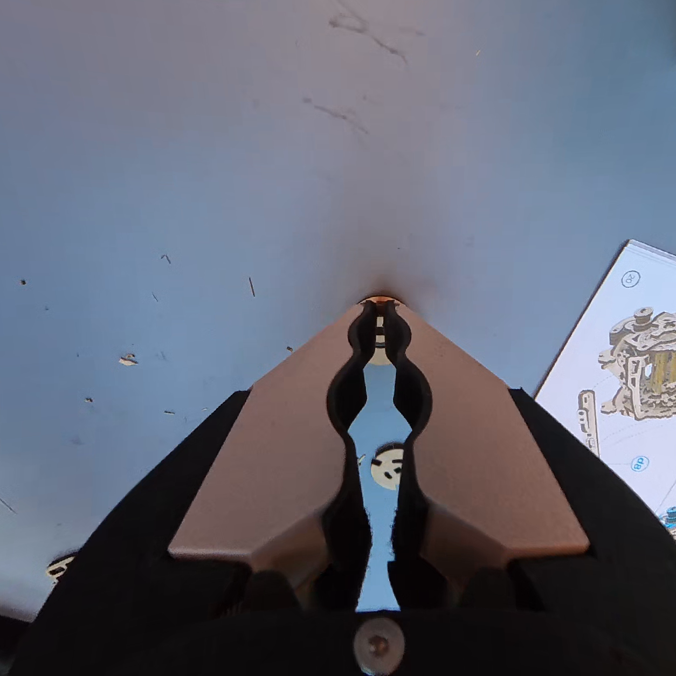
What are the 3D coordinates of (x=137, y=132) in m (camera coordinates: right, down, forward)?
(-0.061, -0.064, 0.145)

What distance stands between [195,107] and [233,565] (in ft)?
0.428

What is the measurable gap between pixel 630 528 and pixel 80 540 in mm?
255

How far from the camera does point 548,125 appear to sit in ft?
0.424

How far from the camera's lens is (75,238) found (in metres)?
0.163

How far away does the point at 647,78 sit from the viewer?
120 mm

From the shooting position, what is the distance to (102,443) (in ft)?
0.669

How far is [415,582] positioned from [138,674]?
0.202 meters

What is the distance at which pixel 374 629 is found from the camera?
0.052 metres

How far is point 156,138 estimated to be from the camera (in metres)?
0.145

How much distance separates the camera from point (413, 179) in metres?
0.141

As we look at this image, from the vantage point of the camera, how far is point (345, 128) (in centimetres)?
13.7

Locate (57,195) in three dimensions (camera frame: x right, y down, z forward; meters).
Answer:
(-0.090, -0.047, 0.157)

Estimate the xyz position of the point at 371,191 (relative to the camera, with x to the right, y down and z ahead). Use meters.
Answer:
(0.013, -0.048, 0.144)

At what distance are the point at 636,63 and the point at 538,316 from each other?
0.270 ft

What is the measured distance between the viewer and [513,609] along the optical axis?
52 mm

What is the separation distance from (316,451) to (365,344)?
0.157 feet
